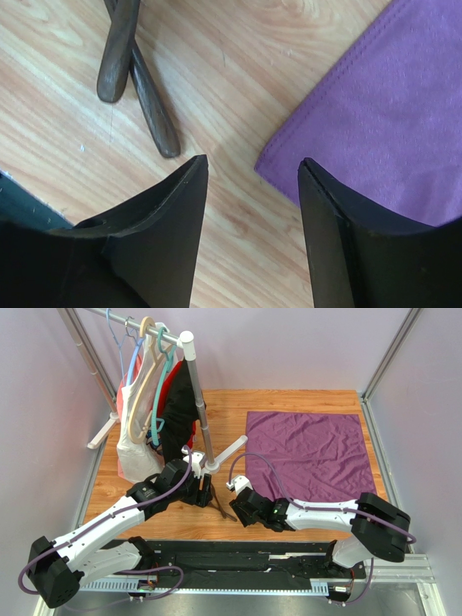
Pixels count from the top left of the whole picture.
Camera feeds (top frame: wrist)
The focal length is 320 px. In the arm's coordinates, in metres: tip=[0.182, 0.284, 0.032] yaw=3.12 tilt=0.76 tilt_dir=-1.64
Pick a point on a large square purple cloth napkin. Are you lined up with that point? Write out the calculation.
Large square purple cloth napkin: pixel (461, 85)
Spot straight below the gripper: (250, 156)
Gap right in the image ≈ 0.111 m
Gap up in the image ≈ 0.037 m
Image right, in the arm's axes = (cos(yaw), sin(yaw)) = (cos(3.12), sin(3.12)) = (-1.000, 0.022)
Image up, in the arm's axes = (-sin(yaw), cos(yaw)) = (-0.022, -1.000)
Move = gap right * image right + gap up * image up = 0.111 * (-1.000, 0.022) + 0.037 * (-0.022, -1.000) = (-0.112, -0.035) m
Goal = tip + move = (0.182, 0.284) + (-0.112, -0.035) = (0.070, 0.249) m
Length of the move = sqrt((-0.112)^2 + (-0.035)^2) = 0.117 m
Lined up (within 0.02 m)? 0.117 >= 0.02, so no
